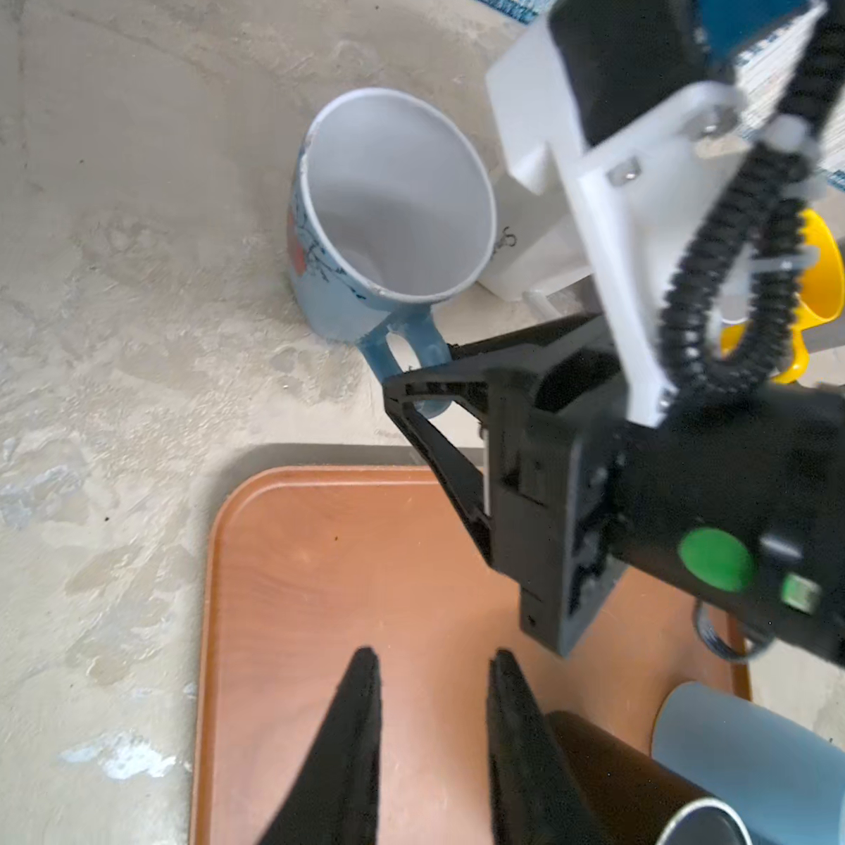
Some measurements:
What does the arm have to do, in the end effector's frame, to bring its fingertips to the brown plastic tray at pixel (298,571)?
Left: 0.074 metres / down: 0.088 metres / forward: 0.119 metres.

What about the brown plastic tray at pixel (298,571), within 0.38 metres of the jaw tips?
Yes.

